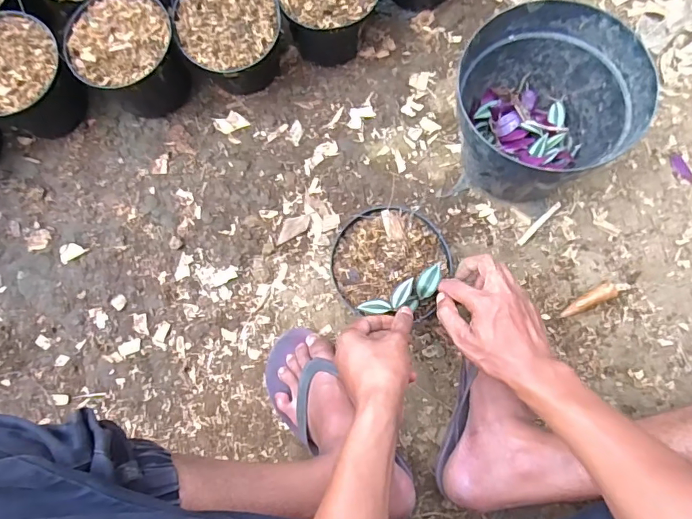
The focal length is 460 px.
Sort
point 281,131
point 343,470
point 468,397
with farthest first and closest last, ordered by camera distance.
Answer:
point 281,131
point 468,397
point 343,470

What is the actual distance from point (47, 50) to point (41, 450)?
0.549 meters

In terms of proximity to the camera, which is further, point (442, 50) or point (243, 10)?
point (442, 50)

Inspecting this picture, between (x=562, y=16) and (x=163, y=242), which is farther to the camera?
(x=163, y=242)

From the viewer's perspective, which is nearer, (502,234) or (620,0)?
(502,234)

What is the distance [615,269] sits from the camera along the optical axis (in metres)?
0.653

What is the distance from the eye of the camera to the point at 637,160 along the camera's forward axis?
27.15 inches

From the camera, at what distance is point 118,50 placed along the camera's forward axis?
633 millimetres

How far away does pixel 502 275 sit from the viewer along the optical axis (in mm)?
506

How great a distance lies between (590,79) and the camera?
621 millimetres

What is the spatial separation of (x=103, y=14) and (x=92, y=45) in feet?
0.150

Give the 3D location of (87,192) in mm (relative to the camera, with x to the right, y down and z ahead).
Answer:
(-393, -101, 697)

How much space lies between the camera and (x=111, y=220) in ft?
2.252

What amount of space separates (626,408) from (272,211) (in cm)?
56.5

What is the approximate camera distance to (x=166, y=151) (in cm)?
71.2

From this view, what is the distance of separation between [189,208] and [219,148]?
4.08 inches

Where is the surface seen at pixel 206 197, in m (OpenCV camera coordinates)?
(-0.210, -0.091, 0.693)

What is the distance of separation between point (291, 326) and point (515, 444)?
32.6 cm

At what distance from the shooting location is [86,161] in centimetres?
70.7

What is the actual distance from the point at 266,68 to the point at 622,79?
0.491m

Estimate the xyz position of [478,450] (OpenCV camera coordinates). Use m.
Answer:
(0.152, 0.221, 0.519)

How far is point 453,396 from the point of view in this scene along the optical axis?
2.072ft

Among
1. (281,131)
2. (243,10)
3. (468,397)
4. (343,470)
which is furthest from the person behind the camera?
(281,131)
